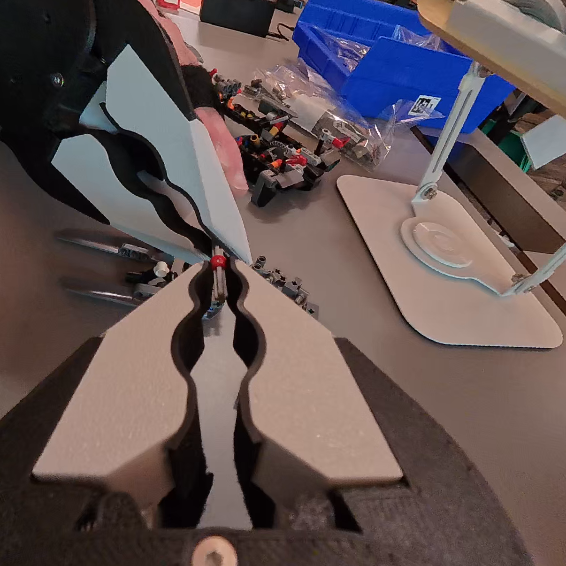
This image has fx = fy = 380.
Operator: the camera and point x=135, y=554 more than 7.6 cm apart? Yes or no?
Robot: No.
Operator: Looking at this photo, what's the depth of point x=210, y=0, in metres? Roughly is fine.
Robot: The camera is 0.66 m from point x=210, y=0.
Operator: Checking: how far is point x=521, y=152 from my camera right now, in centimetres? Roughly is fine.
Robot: Approximately 270 cm.
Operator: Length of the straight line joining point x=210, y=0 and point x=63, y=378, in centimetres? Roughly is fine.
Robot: Approximately 78 cm.
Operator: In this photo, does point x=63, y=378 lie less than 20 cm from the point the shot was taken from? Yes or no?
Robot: Yes.
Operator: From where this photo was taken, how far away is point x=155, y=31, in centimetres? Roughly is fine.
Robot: Maybe 15 cm.
